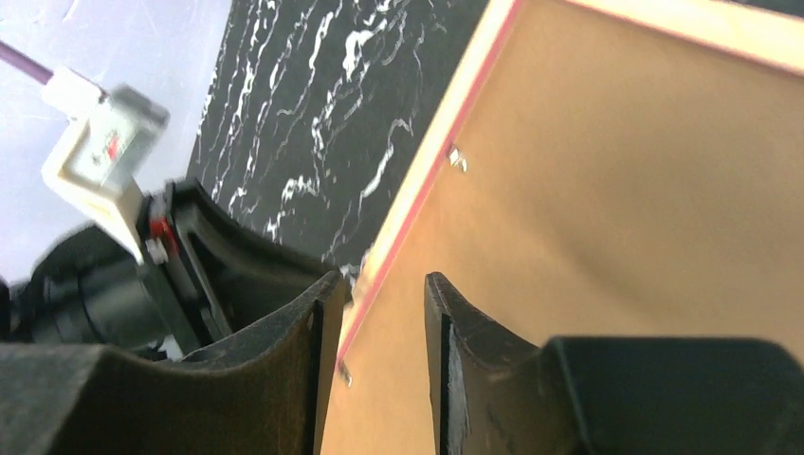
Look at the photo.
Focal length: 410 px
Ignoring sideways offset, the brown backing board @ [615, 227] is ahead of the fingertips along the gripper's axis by 0.048 metres.
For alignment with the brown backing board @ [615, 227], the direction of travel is right.
